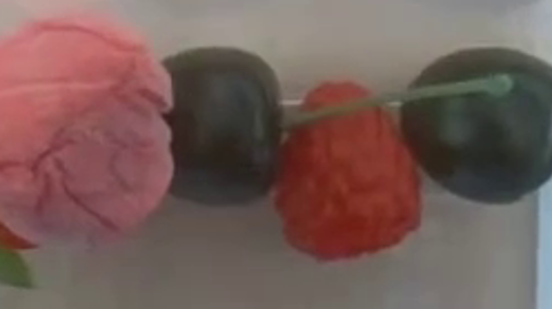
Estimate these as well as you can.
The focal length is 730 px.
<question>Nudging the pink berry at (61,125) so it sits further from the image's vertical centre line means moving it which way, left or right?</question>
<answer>Left</answer>
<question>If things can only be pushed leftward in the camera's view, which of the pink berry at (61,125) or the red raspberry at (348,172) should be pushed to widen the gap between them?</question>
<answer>The pink berry</answer>
